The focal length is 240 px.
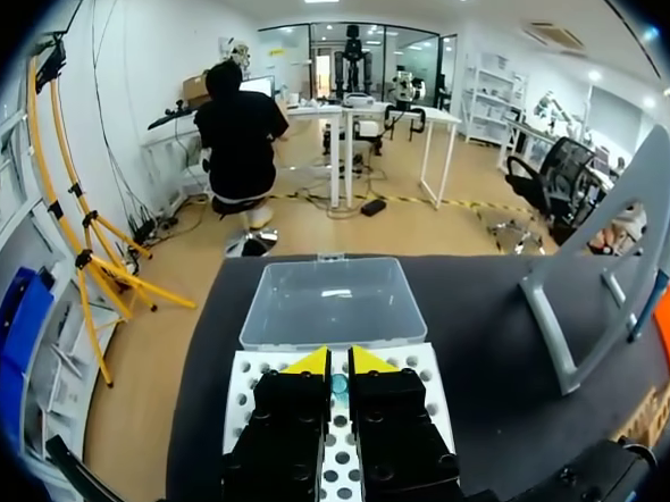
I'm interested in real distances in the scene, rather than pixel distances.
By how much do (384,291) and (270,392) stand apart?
0.18 m

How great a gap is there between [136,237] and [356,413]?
217.8 centimetres

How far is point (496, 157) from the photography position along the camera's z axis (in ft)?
9.96

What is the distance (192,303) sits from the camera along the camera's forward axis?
111.3 centimetres

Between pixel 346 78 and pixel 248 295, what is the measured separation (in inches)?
115.57

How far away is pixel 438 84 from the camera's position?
410.8 cm

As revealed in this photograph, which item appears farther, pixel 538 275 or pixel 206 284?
pixel 206 284

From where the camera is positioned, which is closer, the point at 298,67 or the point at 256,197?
the point at 256,197

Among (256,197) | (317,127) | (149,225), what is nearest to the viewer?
(256,197)

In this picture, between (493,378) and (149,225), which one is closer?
(493,378)

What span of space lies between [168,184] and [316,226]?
1592 millimetres

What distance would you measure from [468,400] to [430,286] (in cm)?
13.5

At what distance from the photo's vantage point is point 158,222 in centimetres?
168.2

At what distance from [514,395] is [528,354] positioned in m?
0.05

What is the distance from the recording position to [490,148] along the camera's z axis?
3.37 metres

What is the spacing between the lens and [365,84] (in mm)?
2345

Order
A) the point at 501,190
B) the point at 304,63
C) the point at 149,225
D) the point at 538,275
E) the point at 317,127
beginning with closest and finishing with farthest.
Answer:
the point at 538,275 → the point at 149,225 → the point at 501,190 → the point at 317,127 → the point at 304,63

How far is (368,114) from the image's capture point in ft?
4.18

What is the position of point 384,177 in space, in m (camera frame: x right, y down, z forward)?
(0.468, -0.699, 2.196)

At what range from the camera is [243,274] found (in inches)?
10.90

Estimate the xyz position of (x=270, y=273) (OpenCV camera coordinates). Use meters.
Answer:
(-0.063, 0.022, 0.232)

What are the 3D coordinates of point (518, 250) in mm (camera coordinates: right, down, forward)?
(1270, -14, 1325)

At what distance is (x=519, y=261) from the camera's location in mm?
286
